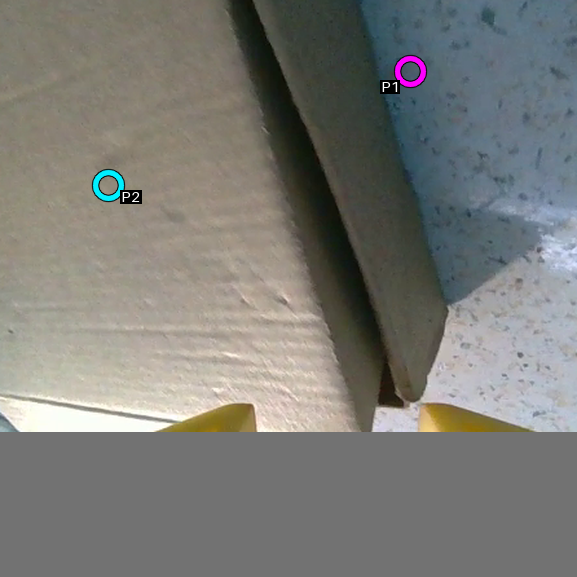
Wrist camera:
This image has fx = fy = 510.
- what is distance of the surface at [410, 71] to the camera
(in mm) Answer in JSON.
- {"answer_mm": 130}
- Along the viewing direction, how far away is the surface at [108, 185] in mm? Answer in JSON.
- {"answer_mm": 131}
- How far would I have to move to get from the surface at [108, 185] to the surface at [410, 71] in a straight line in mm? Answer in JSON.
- {"answer_mm": 82}
